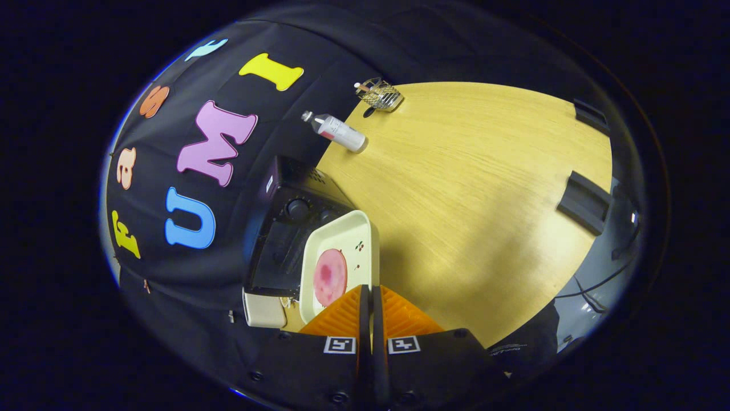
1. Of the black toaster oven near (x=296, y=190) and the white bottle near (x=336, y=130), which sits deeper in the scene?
white bottle
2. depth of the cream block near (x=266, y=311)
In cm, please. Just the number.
51.0
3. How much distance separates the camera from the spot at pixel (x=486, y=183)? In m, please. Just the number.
0.217
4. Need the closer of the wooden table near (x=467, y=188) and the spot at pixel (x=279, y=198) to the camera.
wooden table near (x=467, y=188)
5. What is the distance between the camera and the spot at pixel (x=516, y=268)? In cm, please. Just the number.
15.9
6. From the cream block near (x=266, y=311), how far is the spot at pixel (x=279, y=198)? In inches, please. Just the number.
21.6
